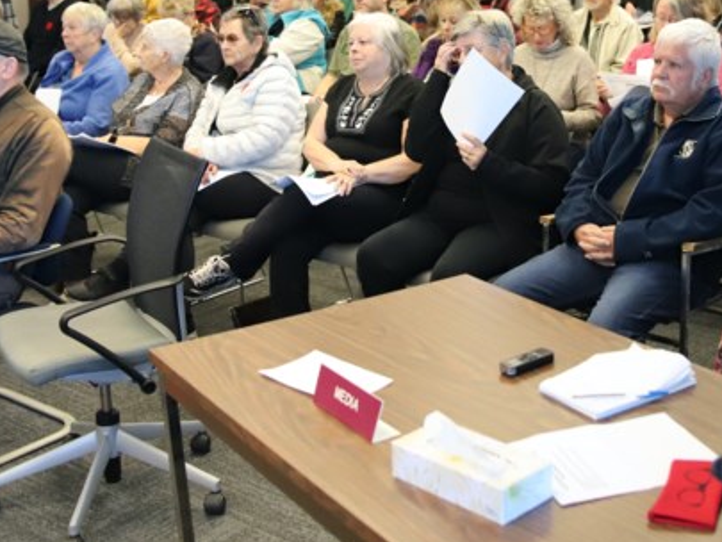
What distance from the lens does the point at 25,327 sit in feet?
11.3

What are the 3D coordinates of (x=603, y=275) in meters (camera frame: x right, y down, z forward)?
(0.73, 0.01, 3.61)

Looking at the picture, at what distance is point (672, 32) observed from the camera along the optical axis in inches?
135

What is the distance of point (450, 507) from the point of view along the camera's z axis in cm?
185

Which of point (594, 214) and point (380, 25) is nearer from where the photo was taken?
point (594, 214)

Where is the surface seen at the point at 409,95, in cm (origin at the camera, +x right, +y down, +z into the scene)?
(18, -65, 443)

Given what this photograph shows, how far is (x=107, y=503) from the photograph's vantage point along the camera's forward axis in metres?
3.48

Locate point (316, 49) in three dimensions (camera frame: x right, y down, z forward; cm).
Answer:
(-23, -114, 618)

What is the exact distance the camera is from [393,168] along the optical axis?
426 cm

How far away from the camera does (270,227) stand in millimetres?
4271

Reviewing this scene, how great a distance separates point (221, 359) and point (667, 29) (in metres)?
1.74

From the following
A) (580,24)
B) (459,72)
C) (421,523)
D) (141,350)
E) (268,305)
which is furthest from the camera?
(580,24)

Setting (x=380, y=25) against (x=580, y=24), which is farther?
(x=580, y=24)

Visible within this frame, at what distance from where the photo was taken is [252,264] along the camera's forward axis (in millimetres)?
4356

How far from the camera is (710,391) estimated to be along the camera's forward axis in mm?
2183

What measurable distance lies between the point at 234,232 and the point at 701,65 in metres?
1.83

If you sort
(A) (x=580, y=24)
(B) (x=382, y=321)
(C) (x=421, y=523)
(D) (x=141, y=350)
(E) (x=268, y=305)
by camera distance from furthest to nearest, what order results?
(A) (x=580, y=24) > (E) (x=268, y=305) > (D) (x=141, y=350) > (B) (x=382, y=321) > (C) (x=421, y=523)

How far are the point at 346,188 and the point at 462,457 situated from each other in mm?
2427

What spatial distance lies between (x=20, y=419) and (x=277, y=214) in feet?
3.53

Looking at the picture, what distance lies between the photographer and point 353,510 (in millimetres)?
1862

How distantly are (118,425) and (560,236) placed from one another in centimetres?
147

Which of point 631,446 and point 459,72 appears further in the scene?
point 459,72

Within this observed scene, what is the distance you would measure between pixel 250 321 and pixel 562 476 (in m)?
2.91
